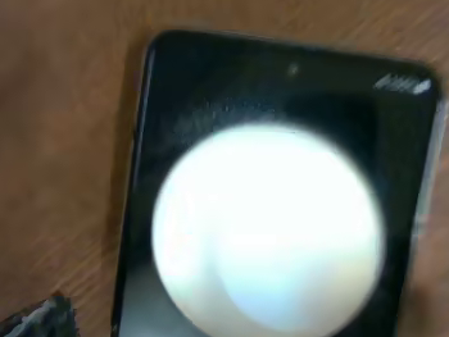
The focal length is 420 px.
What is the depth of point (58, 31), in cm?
11.2
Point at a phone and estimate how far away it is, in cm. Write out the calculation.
Location: (375, 122)
Edges: (125, 215), (412, 251)
Size in the image = √((412 − 125)² + (251 − 215)²) = 289 px
Real size ≈ 7.6 cm
Distance = focal length × real size / size in the image = 420 × 7.6 / 289 = 11.0 cm
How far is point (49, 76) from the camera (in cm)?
11.4
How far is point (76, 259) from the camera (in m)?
0.117
